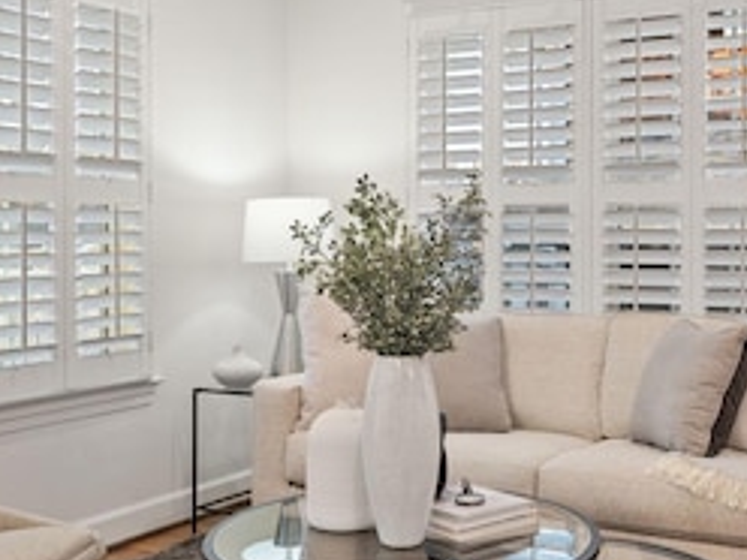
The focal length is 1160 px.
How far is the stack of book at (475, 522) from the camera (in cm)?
266.2
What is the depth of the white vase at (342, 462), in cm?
270.3
